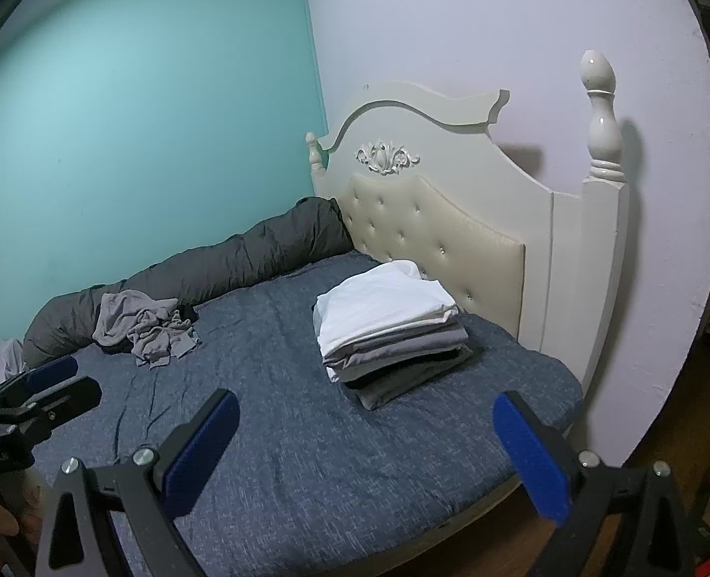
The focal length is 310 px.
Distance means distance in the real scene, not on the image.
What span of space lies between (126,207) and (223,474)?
4.294ft

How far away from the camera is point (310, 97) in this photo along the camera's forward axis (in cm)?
123.4

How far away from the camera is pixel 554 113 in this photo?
419mm

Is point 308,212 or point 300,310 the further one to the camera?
point 308,212

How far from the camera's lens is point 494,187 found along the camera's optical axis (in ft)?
1.814

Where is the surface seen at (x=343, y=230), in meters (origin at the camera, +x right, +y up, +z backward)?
(-0.048, 0.237, -1.237)

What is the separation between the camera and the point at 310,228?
1206 millimetres

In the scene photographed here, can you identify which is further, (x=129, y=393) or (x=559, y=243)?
(x=129, y=393)

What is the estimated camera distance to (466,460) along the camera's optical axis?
399 millimetres

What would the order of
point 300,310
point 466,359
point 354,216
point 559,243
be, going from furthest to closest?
point 354,216 > point 300,310 > point 466,359 > point 559,243

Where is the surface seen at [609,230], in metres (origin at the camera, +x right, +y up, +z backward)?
(0.390, 0.097, -0.342)

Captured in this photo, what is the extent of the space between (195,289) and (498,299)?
3.655 ft

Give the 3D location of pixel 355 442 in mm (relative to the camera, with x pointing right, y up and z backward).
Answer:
(-1, -267, -483)

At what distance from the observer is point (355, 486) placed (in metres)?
0.400

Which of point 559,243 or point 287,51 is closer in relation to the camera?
point 559,243

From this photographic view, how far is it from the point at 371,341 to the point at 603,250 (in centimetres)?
42.6

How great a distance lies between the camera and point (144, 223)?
1.190 meters

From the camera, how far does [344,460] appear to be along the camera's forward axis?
1.483 feet

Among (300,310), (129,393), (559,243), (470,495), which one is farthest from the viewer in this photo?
(300,310)

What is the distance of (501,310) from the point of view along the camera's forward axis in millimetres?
645

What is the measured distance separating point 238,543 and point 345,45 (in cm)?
148.2

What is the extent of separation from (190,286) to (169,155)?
62.6 cm

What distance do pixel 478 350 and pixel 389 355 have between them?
221 millimetres
